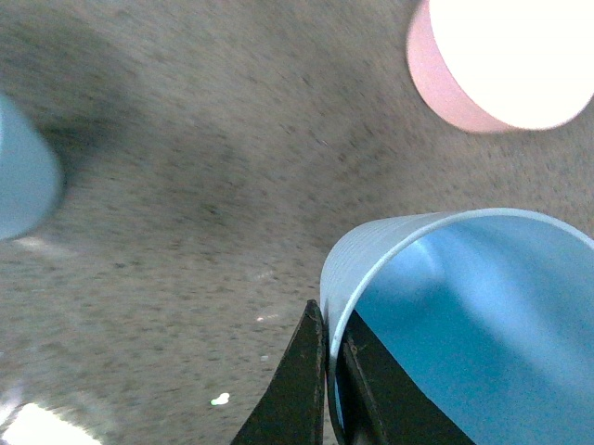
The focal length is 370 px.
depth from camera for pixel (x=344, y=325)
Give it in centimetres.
7.9 centimetres

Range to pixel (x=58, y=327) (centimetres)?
17.4 centimetres

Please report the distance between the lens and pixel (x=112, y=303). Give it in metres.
0.181 metres

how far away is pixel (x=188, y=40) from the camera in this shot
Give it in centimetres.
20.2 centimetres

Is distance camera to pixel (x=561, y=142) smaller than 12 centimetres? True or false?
False

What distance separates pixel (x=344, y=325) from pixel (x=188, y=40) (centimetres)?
18.8 centimetres

